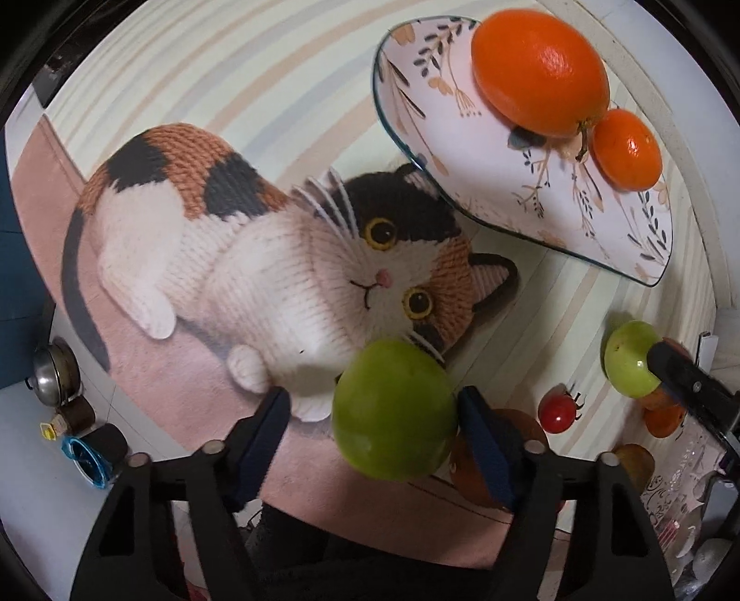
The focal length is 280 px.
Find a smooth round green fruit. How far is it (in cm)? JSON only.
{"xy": [394, 412], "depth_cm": 9.6}
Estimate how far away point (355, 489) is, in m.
0.14
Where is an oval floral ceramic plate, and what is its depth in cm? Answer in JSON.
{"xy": [517, 182], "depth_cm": 13.3}
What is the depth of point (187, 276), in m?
0.12
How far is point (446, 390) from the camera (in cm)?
10.5
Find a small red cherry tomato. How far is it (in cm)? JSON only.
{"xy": [556, 412], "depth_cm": 14.0}
